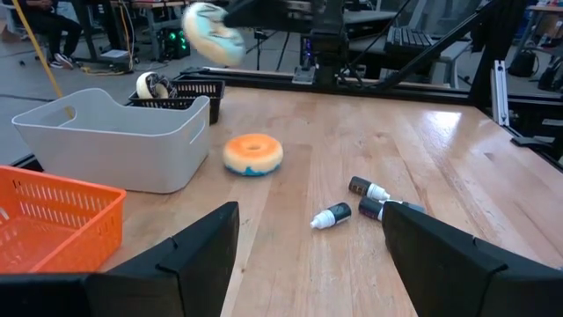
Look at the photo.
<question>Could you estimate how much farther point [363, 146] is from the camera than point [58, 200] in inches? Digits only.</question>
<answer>7.9</answer>
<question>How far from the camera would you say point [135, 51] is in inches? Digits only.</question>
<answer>177.4</answer>
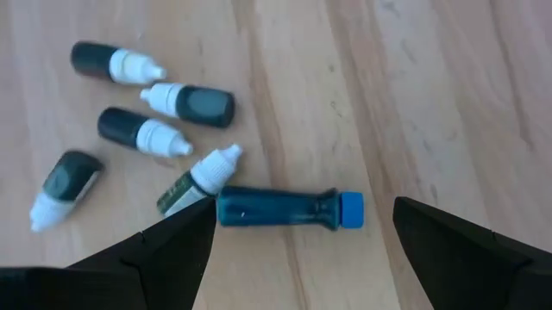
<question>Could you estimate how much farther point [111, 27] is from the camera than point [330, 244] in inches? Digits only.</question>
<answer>1.2</answer>
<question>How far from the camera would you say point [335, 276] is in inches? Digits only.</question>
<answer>5.1</answer>
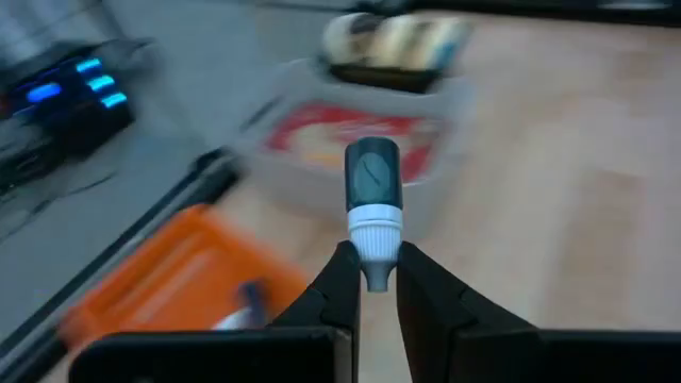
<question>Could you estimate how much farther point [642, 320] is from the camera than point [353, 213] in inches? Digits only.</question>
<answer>4.9</answer>
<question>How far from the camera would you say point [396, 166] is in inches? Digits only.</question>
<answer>4.1</answer>
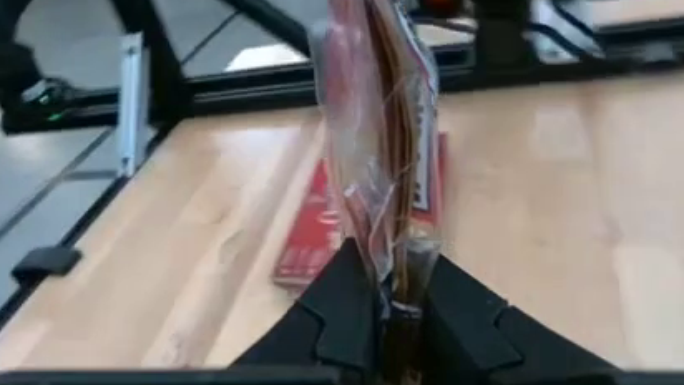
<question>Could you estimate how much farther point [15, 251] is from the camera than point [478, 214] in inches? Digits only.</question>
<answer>68.4</answer>
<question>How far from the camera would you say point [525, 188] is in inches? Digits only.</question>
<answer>15.5</answer>
